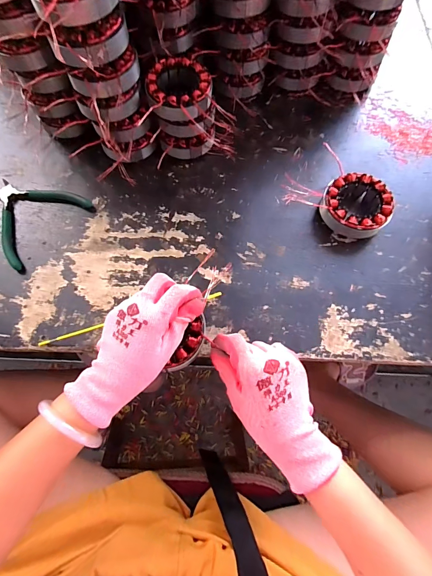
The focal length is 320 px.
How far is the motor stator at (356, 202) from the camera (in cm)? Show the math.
Edges: (318, 206), (394, 206)
Physical size ~ 10.5 cm
Size in the image = 394 - 318 = 76 px
Distance from the camera = focal length * physical size / size in the image = 320 * 10.5 / 76 = 44.2 cm
